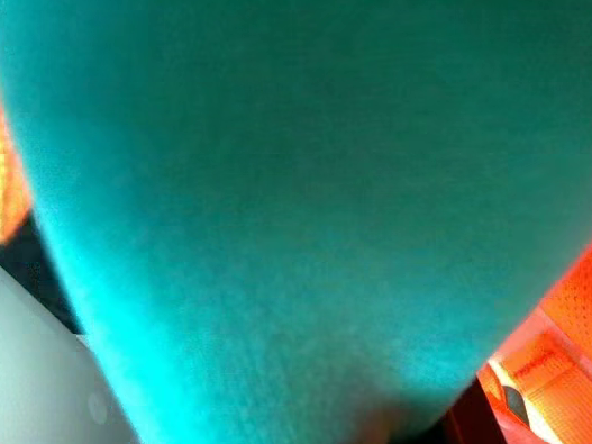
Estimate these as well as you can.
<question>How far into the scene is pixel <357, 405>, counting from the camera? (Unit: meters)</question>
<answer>0.057</answer>
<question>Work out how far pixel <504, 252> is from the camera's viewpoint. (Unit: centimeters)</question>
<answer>5.6</answer>
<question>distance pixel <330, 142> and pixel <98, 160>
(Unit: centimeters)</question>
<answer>2.6</answer>
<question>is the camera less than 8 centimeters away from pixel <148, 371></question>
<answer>yes</answer>
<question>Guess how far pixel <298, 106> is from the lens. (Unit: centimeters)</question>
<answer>4.9</answer>
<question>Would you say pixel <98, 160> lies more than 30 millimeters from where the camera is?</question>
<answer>yes</answer>
